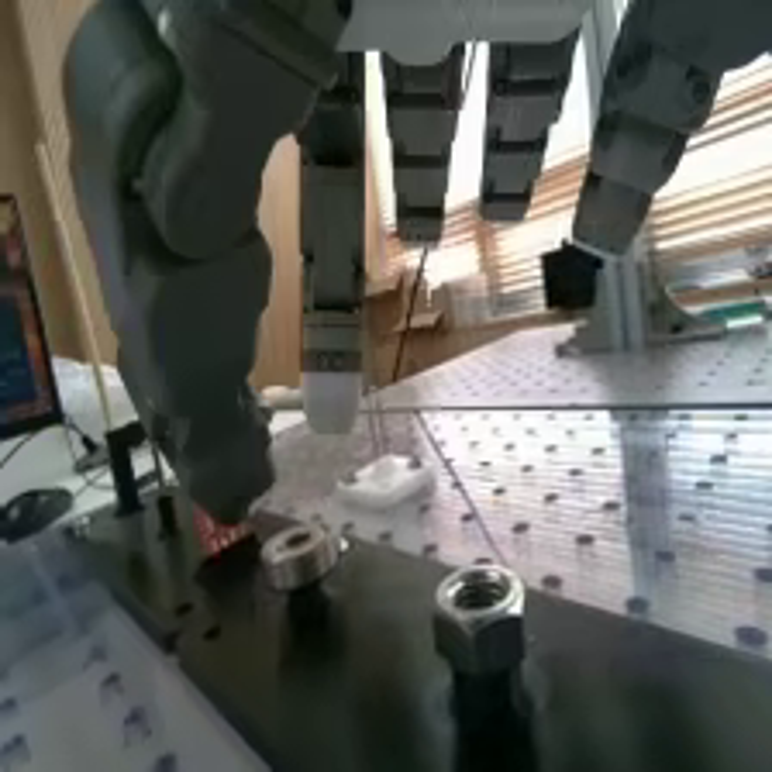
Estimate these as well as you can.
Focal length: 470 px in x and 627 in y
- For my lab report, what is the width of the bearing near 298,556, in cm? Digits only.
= 2.2
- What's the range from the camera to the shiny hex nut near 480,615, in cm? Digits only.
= 9.2
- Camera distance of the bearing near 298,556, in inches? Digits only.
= 5.5
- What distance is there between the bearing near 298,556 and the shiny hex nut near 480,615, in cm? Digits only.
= 6.6
